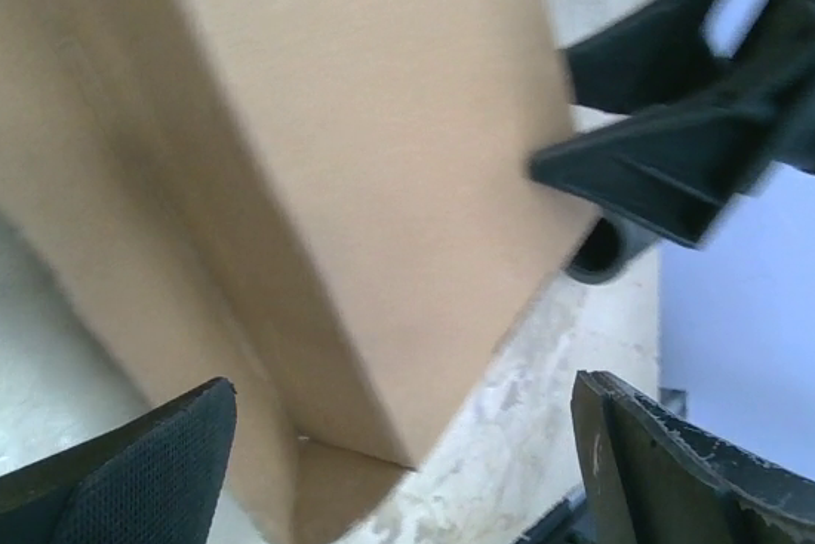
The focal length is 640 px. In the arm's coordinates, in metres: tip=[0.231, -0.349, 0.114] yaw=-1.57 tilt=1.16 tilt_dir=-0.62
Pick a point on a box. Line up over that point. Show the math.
Box: pixel (242, 101)
Where the gripper would land: (177, 350)
Gap right in the image: about -0.016 m, after correcting for the viewing angle (in raw pixels, the point is right of the landing spot)
Gap up in the image: about 0.069 m
Image right, in the arm's axes = (cos(yaw), sin(yaw)) = (cos(-1.57), sin(-1.57)) = (0.001, -1.000)
Image up, in the arm's axes = (-sin(yaw), cos(yaw)) = (1.000, 0.001)
Move = gap right * image right + gap up * image up = -0.016 * (0.001, -1.000) + 0.069 * (1.000, 0.001) = (0.069, 0.016) m
Goal = tip + move = (0.231, -0.349) + (0.069, 0.016) = (0.300, -0.333) m
Length of the move = sqrt(0.069^2 + 0.016^2) = 0.071 m
Lined up before moving (within 0.02 m)? 0.071 >= 0.02, so no
